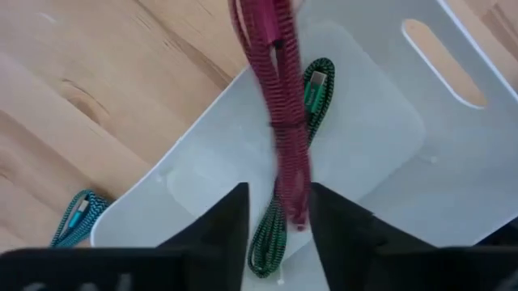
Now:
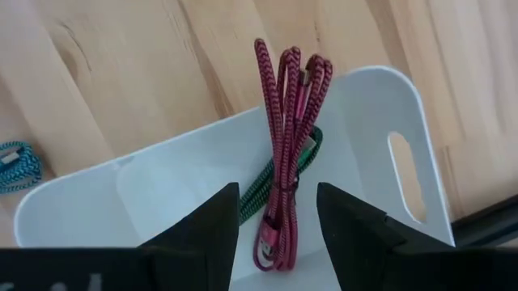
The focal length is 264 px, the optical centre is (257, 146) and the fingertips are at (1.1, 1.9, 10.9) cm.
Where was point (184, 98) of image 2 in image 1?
[187, 92]
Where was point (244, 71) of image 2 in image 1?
[230, 40]
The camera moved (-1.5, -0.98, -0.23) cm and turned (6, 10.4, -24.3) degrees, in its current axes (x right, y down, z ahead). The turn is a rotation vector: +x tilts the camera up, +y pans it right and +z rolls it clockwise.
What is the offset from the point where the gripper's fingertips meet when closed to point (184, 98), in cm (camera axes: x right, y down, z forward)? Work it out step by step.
In image 1: (187, 92)
Lens distortion: small
With the camera's turn undone = (187, 92) rotated by (-6, -10.4, 24.3) degrees = (161, 82)
Parallax in x = 161 - 184 = -23 px
Pixels from centre = 161 - 257 = -96 px
Depth = (focal length · move right - pixels from centre · move ahead) / parallax = (264 · (-1.5) - (-96) · (-0.23)) / (-23) = (-396 - 22.08) / (-23) = -418.08 / (-23) = 18.2 cm
Right of the camera = (x - centre x) · depth / focal length = (184 - 257) · 18.2 / 264 = -5.0 cm
Down from the camera = (y - centre y) · depth / focal length = (98 - 146) · 18.2 / 264 = -3.3 cm
Offset = (right, down, depth) - fingertips = (-5.0, -3.3, 18.2) - (1.1, 1.9, 10.9) = (-6.1, -5.2, 7.3) cm
Between the fingers? no
